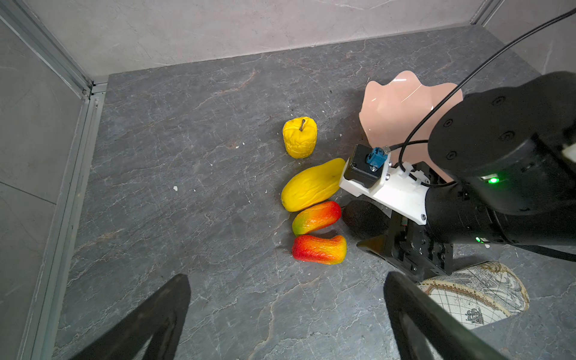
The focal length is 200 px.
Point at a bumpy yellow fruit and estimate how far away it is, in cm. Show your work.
Location: (313, 185)
Edges: (308, 169), (321, 201)
Size in the image = sqrt((321 - 308)^2 + (201 - 169)^2) = 35 px
Real size ≈ 5.5 cm
Distance from the camera = focal length * real size / size in the image = 200 * 5.5 / 35 = 31.4 cm
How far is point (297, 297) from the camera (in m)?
0.291
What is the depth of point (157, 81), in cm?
48.5
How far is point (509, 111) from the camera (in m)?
0.114
